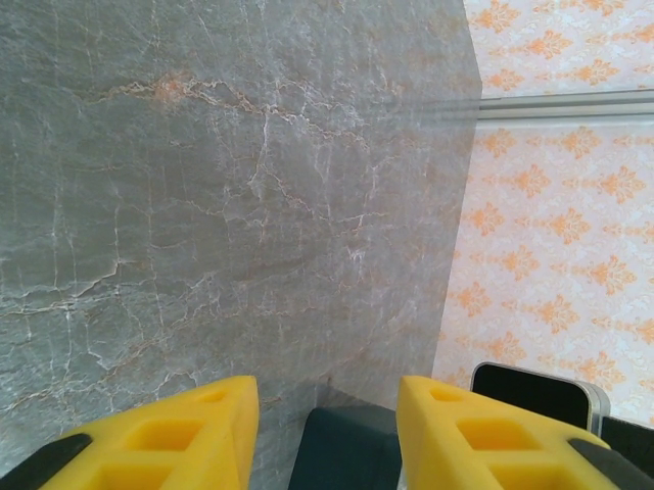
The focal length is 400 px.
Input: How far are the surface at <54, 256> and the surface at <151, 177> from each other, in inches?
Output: Roughly 2 inches in a straight line.
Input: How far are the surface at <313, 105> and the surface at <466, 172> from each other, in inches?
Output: Roughly 19 inches in a straight line.
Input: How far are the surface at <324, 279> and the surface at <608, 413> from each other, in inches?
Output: Roughly 7 inches in a straight line.
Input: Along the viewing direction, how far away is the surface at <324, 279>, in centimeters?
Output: It's 29 centimeters away.
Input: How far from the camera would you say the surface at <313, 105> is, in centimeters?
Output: Estimated at 25 centimeters.
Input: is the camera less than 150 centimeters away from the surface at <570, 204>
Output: Yes
